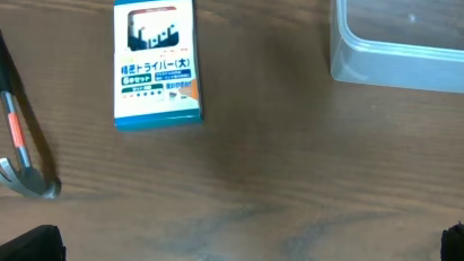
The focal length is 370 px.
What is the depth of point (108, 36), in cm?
37.2
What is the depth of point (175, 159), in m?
0.34
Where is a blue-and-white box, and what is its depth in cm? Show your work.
Location: (157, 99)
Endpoints: (114, 63), (195, 56)
Apparent size = sqrt((195 - 114)**2 + (63 - 56)**2) = 81 px
Physical size ~ 7.6 cm
Depth = focal length * physical size / apparent size = 370 * 7.6 / 81 = 34.7 cm
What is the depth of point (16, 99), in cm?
34.9
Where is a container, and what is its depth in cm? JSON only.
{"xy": [434, 34], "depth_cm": 38.1}
